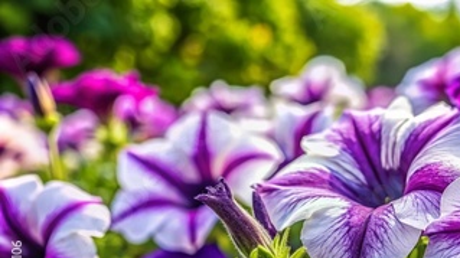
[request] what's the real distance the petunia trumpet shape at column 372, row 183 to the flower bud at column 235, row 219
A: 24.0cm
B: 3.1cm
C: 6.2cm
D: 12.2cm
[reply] C
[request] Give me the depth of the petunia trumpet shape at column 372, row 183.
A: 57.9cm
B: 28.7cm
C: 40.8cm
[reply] C
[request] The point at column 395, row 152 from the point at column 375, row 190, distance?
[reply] 1.3cm
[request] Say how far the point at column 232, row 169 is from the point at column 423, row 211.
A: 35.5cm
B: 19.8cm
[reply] B
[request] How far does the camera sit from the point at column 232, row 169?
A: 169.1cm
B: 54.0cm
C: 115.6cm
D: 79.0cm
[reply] B
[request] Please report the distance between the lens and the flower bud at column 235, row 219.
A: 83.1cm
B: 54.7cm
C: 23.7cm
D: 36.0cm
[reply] D
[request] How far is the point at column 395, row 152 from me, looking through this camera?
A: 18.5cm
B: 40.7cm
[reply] B
